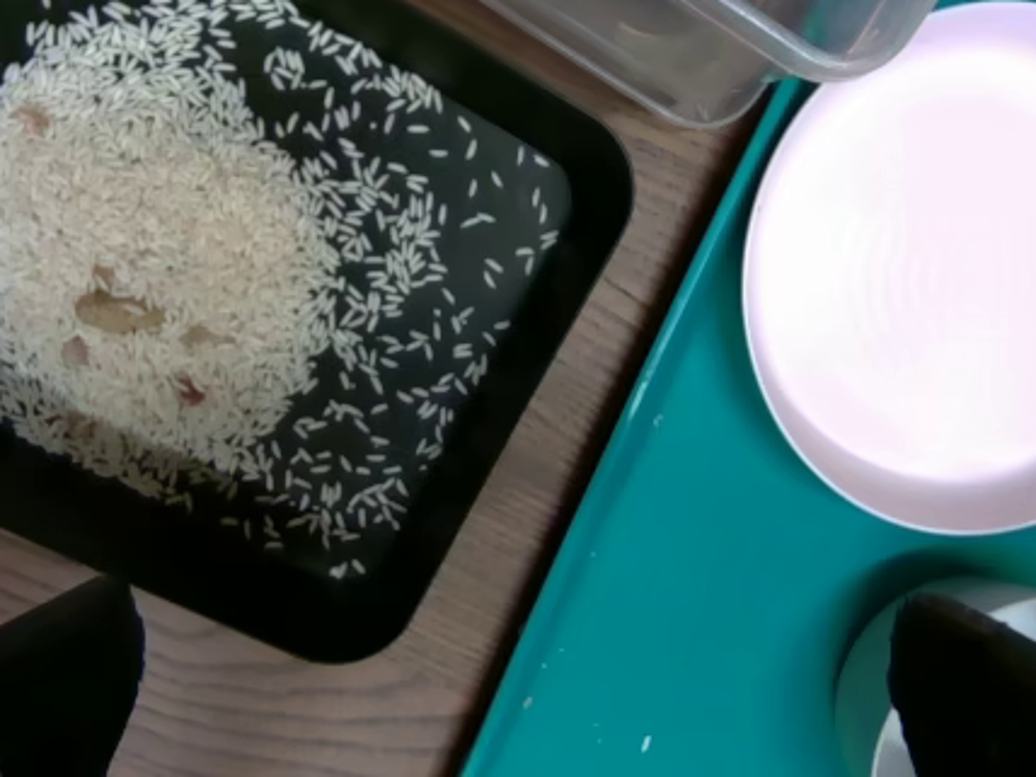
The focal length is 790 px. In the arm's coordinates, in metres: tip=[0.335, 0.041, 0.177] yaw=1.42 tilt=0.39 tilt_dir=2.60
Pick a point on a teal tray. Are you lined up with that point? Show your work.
Teal tray: at (724, 572)
Going straight down, the gripper lands at: (438, 388)
Error right in the picture ~ 0.108 m
Error up in the picture ~ -0.073 m
Picture right, in the arm's axes = (cos(yaw), sin(yaw)) = (cos(1.42), sin(1.42)) = (0.150, 0.989)
Picture up, in the arm's axes = (-sin(yaw), cos(yaw)) = (-0.989, 0.150)
Move = error right * picture right + error up * picture up = 0.108 * (0.150, 0.989) + (-0.073) * (-0.989, 0.150) = (0.088, 0.096) m
New position = tip + move = (0.335, 0.041) + (0.088, 0.096) = (0.423, 0.137) m
Length of the move = sqrt(0.088**2 + 0.096**2) = 0.130 m
Lined up (within 0.02 m)? 0.130 >= 0.02, so no
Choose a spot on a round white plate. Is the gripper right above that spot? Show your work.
Round white plate: at (988, 243)
Going straight down, the gripper lands at: (438, 388)
Error right in the picture ~ 0.203 m
Error up in the picture ~ 0.052 m
Picture right, in the arm's axes = (cos(yaw), sin(yaw)) = (cos(1.42), sin(1.42)) = (0.150, 0.989)
Picture up, in the arm's axes = (-sin(yaw), cos(yaw)) = (-0.989, 0.150)
Move = error right * picture right + error up * picture up = 0.203 * (0.150, 0.989) + 0.052 * (-0.989, 0.150) = (-0.021, 0.209) m
New position = tip + move = (0.335, 0.041) + (-0.021, 0.209) = (0.314, 0.250) m
Length of the move = sqrt((-0.021)**2 + 0.209**2) = 0.210 m
Lined up (within 0.02 m)? 0.210 >= 0.02, so no
